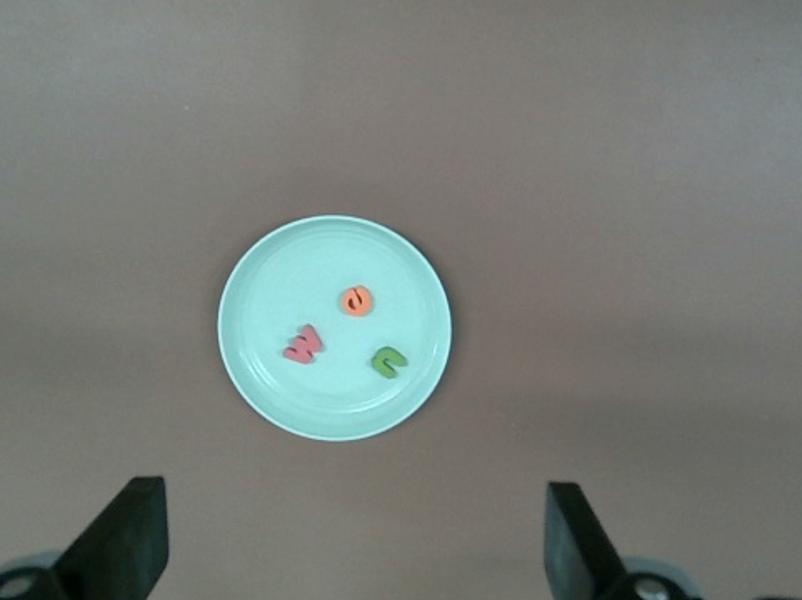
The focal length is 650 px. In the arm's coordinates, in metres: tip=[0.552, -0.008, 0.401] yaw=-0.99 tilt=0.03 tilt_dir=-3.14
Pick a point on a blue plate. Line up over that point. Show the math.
Blue plate: at (290, 282)
Spot straight below the gripper: (394, 265)
Gap right in the image ≈ -0.090 m
Gap up in the image ≈ -0.014 m
Image right, in the arm's axes = (cos(yaw), sin(yaw)) = (cos(-0.99), sin(-0.99)) = (0.549, -0.836)
Image up, in the arm's axes = (-sin(yaw), cos(yaw)) = (0.836, 0.549)
Move = gap right · image right + gap up · image up = -0.090 · (0.549, -0.836) + (-0.014) · (0.836, 0.549) = (-0.061, 0.068) m
Goal = tip + move = (0.552, -0.008) + (-0.061, 0.068) = (0.491, 0.060) m
Length of the move = √((-0.061)² + 0.068²) = 0.091 m
Lined up before moving (within 0.02 m)? 0.091 ≥ 0.02, so no
